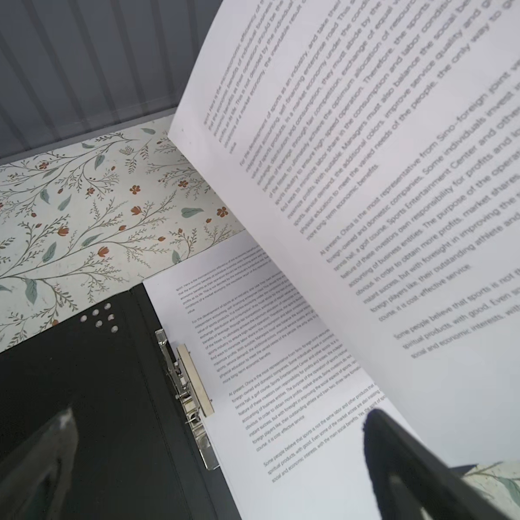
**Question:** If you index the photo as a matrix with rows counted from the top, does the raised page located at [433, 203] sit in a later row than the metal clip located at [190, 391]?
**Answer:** No

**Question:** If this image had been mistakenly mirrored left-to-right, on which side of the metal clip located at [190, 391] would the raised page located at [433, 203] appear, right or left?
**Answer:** Left

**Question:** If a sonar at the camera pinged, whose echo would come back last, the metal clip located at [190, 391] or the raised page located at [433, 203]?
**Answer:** The metal clip

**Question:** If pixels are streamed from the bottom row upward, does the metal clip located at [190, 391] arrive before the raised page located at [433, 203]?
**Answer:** Yes

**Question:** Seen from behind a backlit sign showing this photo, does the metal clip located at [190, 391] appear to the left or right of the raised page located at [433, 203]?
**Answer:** Right

